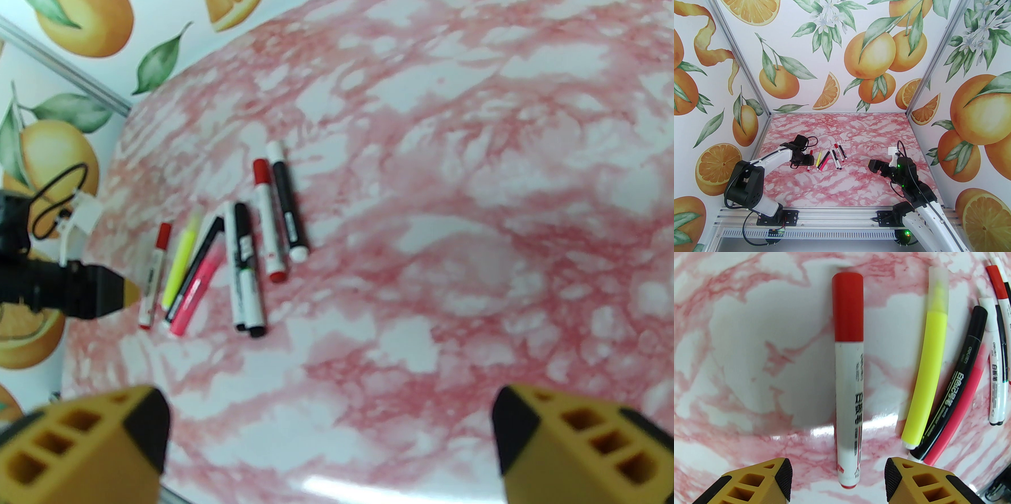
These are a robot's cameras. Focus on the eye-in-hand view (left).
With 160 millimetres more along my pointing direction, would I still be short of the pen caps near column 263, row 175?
Yes.
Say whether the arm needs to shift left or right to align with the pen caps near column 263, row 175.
Left.
